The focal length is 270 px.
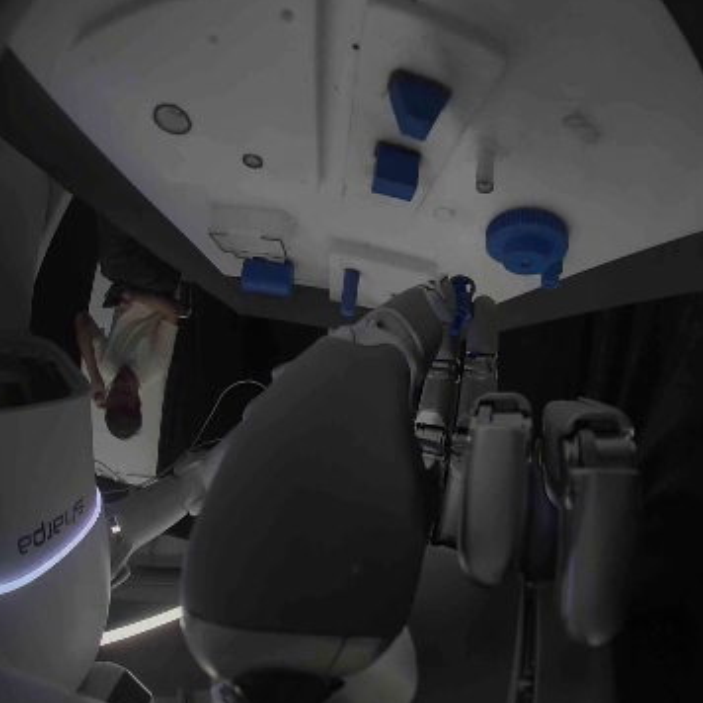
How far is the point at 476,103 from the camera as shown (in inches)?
3.38

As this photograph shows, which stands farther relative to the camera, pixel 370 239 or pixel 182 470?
pixel 182 470

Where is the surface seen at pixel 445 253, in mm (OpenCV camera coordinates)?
(85, -74, 235)

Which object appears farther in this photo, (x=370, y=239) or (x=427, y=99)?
(x=370, y=239)

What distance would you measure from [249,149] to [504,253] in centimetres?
17.8

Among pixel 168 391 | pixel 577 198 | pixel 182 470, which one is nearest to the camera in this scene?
pixel 577 198

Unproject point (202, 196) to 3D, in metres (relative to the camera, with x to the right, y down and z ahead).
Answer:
(-0.127, -0.106, 0.198)

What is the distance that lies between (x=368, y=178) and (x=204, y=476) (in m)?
0.605

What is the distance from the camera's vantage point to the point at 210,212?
0.730 ft

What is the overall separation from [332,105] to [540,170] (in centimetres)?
11.2

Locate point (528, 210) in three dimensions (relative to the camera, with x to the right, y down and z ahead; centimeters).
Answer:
(11.2, -7.7, 14.3)

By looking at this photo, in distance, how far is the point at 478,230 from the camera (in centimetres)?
18.5

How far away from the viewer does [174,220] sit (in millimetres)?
233

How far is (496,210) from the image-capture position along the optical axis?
15.6cm

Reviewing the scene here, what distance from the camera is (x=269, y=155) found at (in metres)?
0.140

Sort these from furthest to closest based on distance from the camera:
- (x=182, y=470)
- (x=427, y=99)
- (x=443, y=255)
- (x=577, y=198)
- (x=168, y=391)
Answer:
(x=168, y=391) → (x=182, y=470) → (x=443, y=255) → (x=577, y=198) → (x=427, y=99)

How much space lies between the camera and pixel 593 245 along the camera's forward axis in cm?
14.6

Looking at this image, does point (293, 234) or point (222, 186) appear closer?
point (222, 186)

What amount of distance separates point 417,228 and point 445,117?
10.8 cm

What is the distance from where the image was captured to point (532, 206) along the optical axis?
140 millimetres

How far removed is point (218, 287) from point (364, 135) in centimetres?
49.2

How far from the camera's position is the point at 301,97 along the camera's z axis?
102 mm

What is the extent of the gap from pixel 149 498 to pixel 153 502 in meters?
0.012
